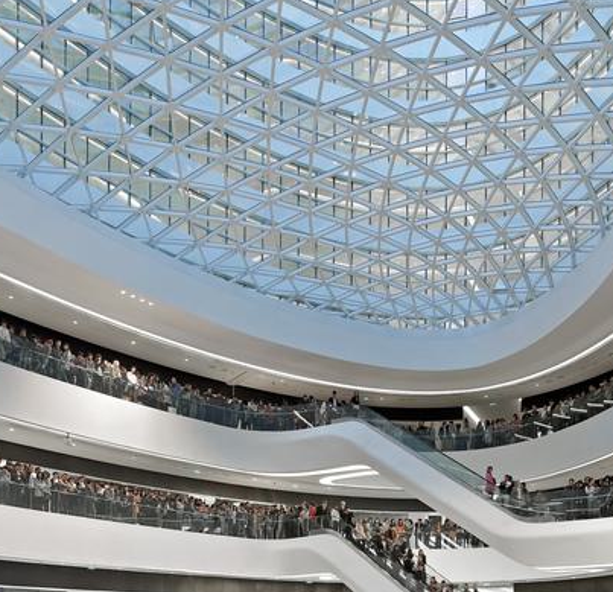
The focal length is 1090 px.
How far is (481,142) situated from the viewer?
108 feet

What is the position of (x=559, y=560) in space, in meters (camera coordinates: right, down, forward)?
(6.43, 6.75, 27.40)

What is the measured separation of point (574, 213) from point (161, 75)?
560 inches

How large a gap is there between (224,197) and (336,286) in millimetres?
10259

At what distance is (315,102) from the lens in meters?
30.0

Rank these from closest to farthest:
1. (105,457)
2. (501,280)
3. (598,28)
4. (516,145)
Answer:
(598,28)
(516,145)
(105,457)
(501,280)

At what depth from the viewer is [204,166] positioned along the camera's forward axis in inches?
1279

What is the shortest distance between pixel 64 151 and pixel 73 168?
2.20ft

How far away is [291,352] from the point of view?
39.0 meters

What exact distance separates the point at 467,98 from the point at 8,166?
13.0 meters

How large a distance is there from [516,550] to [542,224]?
11.8 m

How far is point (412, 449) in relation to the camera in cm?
3410

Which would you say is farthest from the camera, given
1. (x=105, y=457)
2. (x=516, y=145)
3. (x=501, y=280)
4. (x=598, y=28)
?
(x=501, y=280)

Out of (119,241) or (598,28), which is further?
(119,241)

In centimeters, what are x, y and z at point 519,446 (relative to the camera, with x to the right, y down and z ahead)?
(724, 515, 3692)

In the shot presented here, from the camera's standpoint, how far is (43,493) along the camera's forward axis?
2816 centimetres

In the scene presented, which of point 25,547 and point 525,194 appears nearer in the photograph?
point 25,547

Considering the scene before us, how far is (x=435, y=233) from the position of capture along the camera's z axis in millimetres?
38787

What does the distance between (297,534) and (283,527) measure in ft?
1.89

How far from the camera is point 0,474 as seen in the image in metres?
27.3

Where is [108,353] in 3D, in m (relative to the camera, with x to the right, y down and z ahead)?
(-7.00, 2.08, 38.59)

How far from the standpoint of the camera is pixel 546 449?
3542 cm
